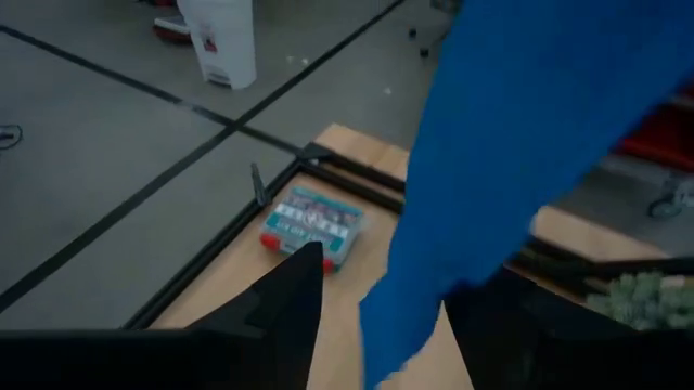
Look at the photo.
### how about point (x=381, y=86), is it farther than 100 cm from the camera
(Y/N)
Y

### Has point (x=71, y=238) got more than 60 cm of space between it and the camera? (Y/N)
Y

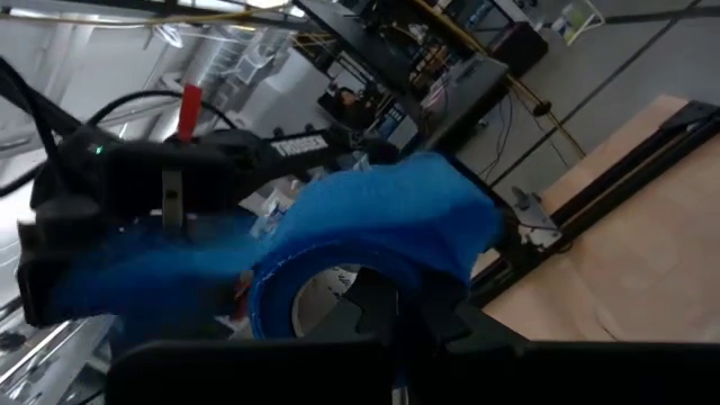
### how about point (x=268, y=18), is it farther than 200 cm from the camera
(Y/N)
Y

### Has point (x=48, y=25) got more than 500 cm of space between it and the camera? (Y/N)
N

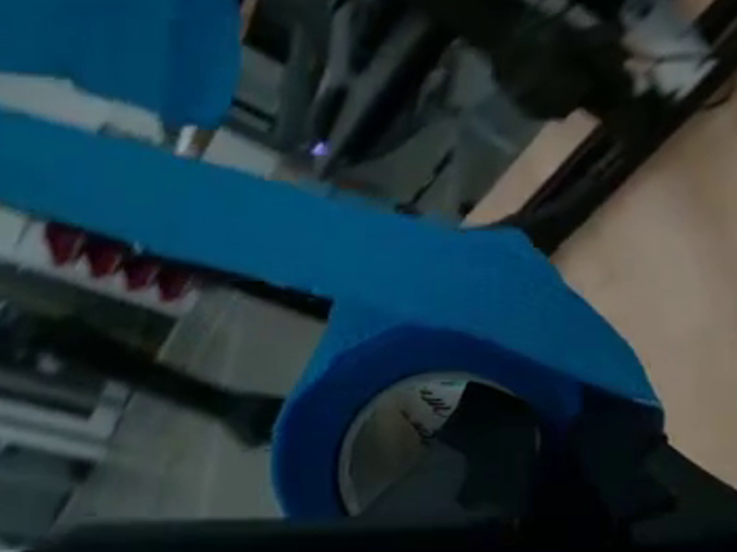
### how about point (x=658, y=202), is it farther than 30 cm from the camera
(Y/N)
Y

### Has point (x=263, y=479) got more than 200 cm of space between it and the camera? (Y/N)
Y

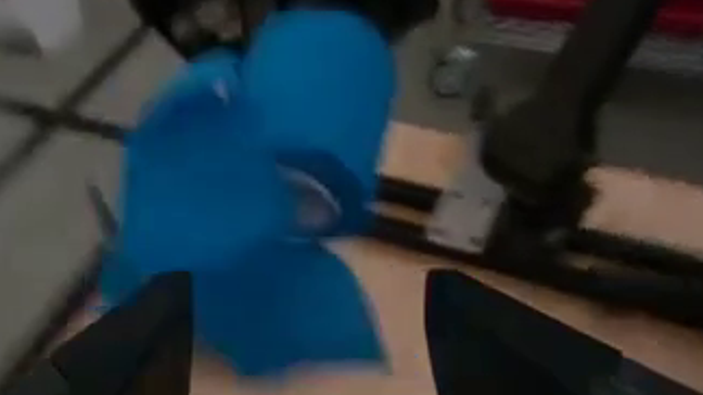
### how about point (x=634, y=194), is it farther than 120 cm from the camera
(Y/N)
N

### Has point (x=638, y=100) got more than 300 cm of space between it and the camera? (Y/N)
N

